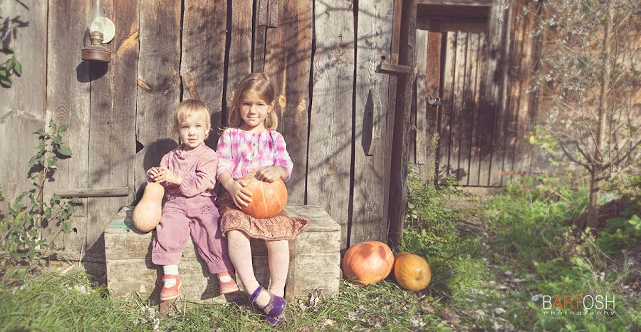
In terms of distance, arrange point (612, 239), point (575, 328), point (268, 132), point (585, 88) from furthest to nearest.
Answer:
1. point (585, 88)
2. point (612, 239)
3. point (268, 132)
4. point (575, 328)

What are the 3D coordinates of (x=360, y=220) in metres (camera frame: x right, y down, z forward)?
(0.34, 0.47, 4.08)

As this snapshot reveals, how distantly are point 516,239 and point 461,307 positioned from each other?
157cm

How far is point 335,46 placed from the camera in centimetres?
383

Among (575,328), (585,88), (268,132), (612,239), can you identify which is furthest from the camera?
(585,88)

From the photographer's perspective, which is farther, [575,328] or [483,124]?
[483,124]

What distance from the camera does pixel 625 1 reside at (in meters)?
4.71

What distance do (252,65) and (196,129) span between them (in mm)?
747

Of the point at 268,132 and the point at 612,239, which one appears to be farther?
the point at 612,239

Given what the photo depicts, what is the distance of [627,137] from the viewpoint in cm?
531

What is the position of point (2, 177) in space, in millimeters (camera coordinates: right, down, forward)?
(-2351, 82, 3480)

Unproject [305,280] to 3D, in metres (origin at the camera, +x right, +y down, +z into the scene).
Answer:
(-0.11, 0.83, 3.42)

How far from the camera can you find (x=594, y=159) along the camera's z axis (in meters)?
4.58

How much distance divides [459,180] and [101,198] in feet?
16.3

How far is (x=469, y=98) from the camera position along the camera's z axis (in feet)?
22.4

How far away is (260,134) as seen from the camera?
3.54 metres

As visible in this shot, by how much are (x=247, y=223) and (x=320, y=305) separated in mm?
806

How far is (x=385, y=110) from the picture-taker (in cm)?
398

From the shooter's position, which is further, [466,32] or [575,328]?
[466,32]

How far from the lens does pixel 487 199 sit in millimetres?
6594

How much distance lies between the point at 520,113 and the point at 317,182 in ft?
14.1

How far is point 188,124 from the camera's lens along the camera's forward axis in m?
3.36

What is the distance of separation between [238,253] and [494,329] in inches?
70.6
